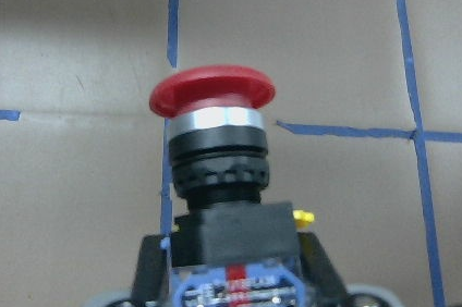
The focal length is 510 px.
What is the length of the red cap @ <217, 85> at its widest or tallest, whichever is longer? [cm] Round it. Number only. 4
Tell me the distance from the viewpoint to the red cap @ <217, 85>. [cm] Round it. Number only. 16
